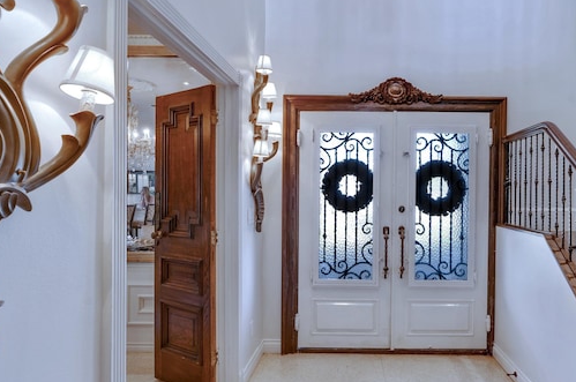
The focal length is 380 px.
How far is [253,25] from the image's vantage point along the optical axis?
3064 millimetres

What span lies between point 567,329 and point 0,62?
2913mm

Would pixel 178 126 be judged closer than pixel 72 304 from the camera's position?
No

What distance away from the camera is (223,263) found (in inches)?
105

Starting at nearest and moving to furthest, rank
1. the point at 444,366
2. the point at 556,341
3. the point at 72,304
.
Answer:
the point at 72,304, the point at 556,341, the point at 444,366

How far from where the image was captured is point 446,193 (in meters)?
3.38

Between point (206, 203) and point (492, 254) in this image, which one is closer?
point (206, 203)

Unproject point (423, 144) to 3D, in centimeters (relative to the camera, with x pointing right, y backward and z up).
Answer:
(124, -338, 42)

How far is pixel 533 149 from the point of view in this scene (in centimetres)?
334

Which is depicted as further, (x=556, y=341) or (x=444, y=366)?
(x=444, y=366)

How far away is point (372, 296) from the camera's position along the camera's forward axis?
344 centimetres

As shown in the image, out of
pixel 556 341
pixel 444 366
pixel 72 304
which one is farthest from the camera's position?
pixel 444 366

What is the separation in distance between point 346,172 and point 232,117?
128cm

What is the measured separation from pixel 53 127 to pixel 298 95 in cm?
260

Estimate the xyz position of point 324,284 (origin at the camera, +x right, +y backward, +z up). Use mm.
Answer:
(342, -3464, -855)

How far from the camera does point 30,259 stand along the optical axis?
98 centimetres

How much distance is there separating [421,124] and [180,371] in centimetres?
284

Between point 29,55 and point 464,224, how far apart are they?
11.2 feet

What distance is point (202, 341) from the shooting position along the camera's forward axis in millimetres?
2654

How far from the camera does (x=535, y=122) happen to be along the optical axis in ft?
11.0

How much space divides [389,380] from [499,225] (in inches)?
63.9

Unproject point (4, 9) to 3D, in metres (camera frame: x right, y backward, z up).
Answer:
(-0.65, -0.87, 0.41)

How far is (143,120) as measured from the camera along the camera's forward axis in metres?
3.91
